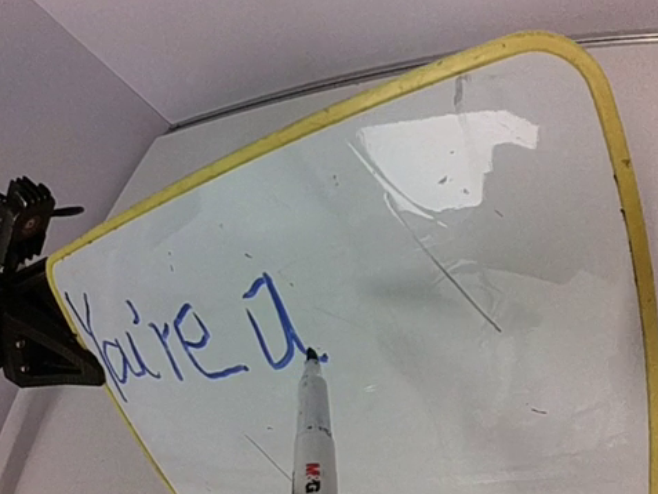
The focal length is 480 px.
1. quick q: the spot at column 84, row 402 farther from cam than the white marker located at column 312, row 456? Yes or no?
yes
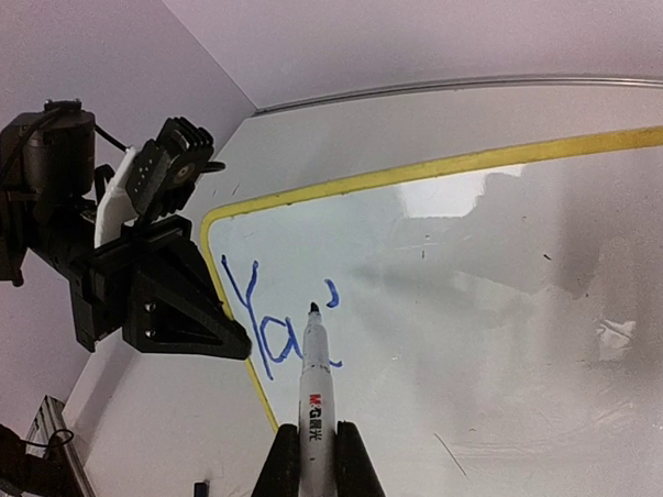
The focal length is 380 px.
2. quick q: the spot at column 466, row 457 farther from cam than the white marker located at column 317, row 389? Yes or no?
yes
